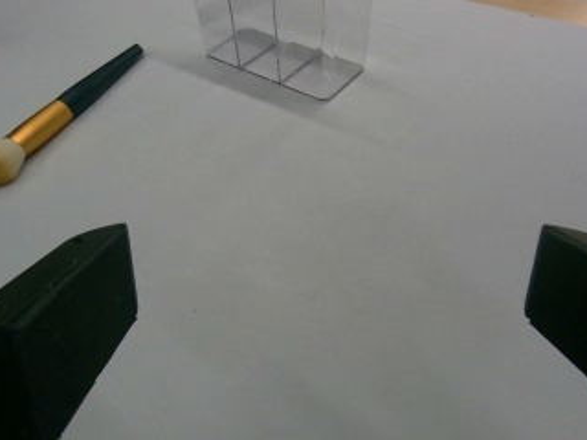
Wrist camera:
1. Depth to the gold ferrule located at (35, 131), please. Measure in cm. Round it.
27 cm.
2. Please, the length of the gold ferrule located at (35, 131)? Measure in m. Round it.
0.04 m.
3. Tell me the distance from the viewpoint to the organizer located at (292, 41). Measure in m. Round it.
0.27 m.
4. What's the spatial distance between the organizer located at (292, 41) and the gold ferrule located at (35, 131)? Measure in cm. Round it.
18 cm.
